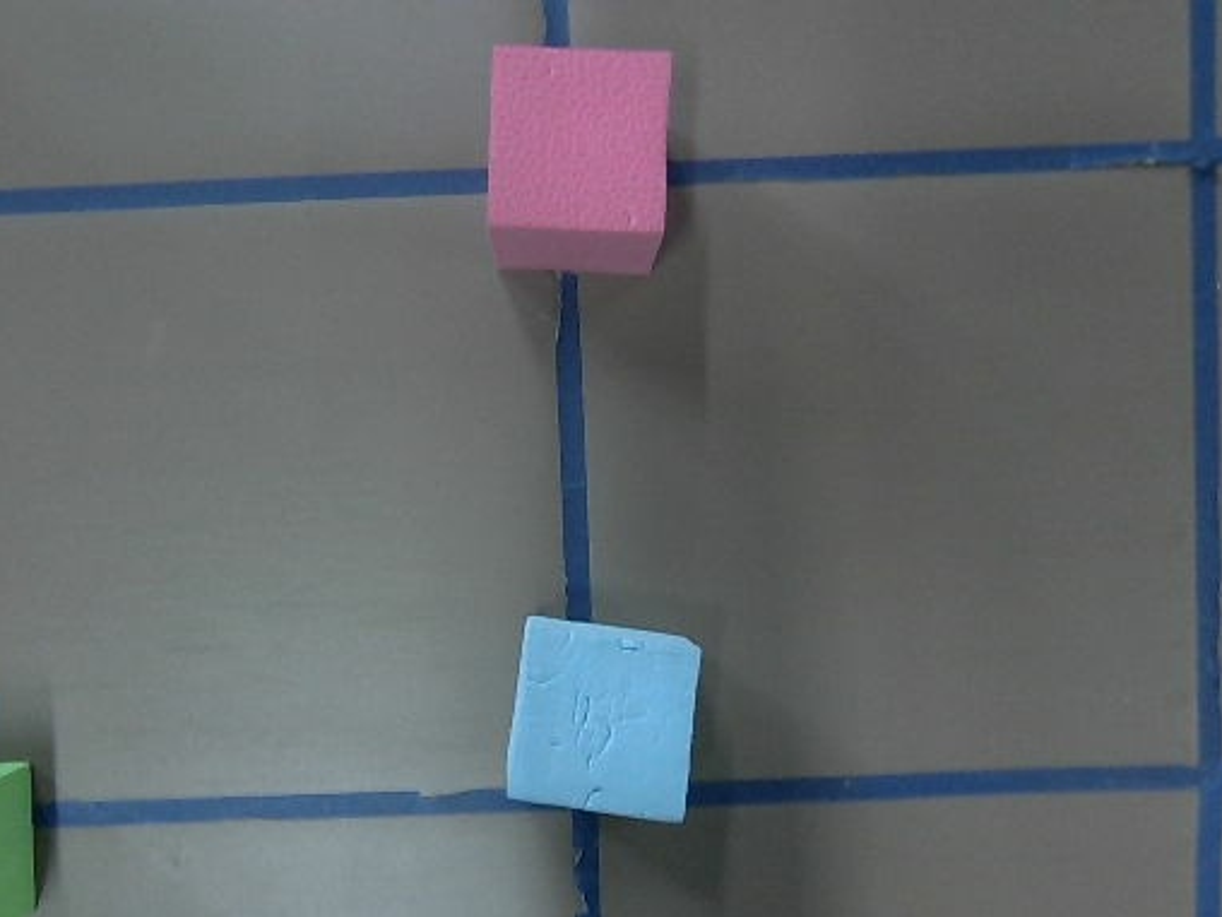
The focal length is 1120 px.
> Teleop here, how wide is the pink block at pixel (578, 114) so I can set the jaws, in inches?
2.3 inches.
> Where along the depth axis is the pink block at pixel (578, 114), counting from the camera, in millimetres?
364 millimetres.
